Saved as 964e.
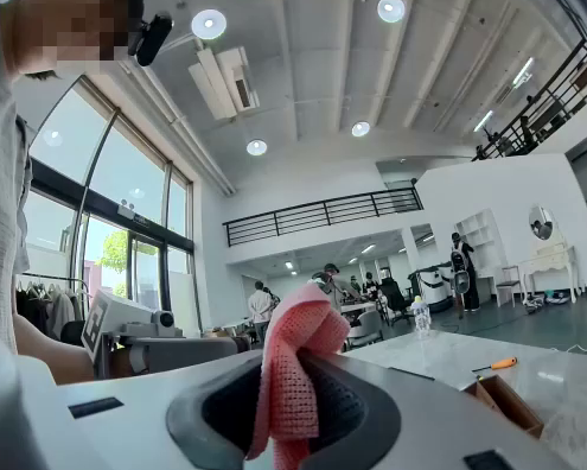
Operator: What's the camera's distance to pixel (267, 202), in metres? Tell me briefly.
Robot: 5.54 meters.
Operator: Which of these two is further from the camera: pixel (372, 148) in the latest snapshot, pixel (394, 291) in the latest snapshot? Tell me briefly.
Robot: Looks like pixel (372, 148) in the latest snapshot.
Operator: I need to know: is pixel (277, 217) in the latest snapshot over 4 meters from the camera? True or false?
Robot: true
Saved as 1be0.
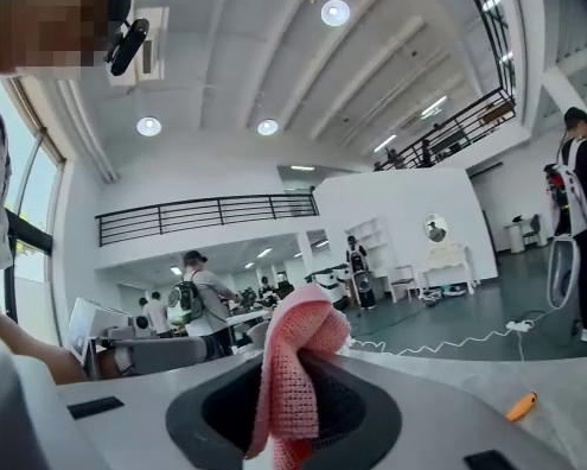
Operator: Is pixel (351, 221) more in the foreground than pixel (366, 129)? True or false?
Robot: true
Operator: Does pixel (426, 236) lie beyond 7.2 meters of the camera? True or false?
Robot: false
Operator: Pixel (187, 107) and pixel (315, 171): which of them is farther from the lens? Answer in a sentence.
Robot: Pixel (315, 171) is the more distant one.
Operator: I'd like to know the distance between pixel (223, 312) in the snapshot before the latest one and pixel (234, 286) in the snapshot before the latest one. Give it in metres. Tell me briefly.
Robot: Roughly 1.06 meters.
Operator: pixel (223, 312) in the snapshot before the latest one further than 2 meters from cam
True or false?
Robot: true
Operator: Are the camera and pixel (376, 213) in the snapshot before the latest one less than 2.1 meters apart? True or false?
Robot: false
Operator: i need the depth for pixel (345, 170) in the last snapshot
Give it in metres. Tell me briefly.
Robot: Somewhere near 7.63 meters.
